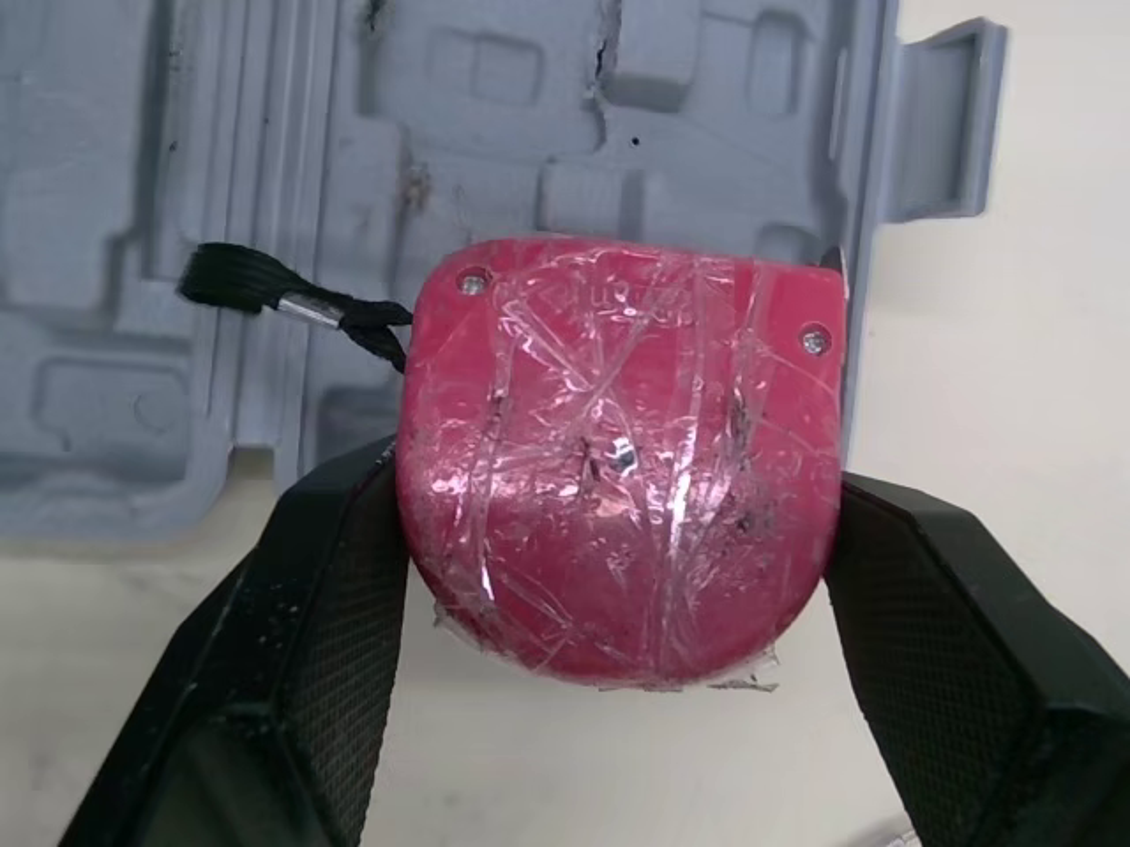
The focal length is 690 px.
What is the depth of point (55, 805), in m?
0.135
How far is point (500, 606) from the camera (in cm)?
8.2
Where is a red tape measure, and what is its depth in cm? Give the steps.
Position in the image: (618, 519)
Endpoints: (400, 438), (840, 493)
Apparent span = √((840 - 400)² + (493 - 438)²) = 443 px
True span ≈ 5.5 cm
Distance from the camera = focal length · true span / apparent span = 690 · 5.5 / 443 = 8.6 cm
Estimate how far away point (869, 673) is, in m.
0.086
